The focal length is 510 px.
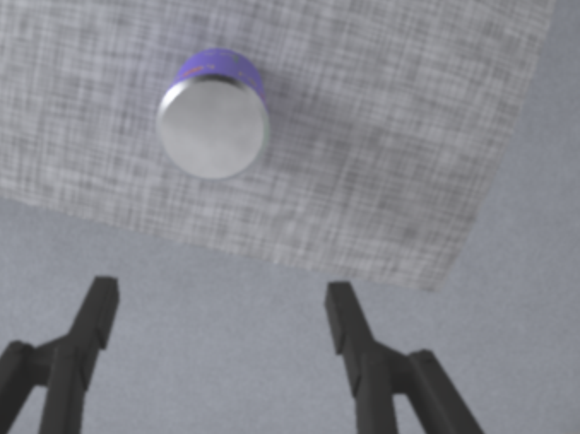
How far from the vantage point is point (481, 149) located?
18.19 inches

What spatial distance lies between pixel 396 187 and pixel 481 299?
1415 mm

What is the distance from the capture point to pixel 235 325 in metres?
1.662

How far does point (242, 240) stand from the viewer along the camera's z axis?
48.3 cm

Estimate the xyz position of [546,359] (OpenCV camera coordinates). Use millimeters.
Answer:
(1092, 623, 1929)

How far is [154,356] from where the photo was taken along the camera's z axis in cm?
170.7

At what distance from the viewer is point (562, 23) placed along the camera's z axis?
1282 millimetres

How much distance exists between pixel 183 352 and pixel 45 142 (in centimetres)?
140.5

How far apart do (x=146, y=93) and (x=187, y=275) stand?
3.932ft

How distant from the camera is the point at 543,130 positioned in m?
1.436

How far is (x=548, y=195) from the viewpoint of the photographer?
154.7cm

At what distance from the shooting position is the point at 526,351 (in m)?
1.882

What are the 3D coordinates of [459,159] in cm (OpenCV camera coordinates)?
(16.2, -5.1, 46.5)
